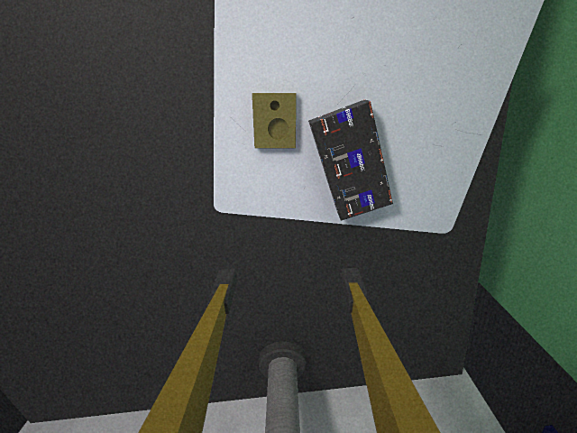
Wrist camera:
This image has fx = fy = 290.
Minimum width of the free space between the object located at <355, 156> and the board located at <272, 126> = 16 mm
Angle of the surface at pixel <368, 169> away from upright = 90 degrees
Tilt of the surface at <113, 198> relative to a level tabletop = 0 degrees
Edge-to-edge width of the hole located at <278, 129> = 27 mm
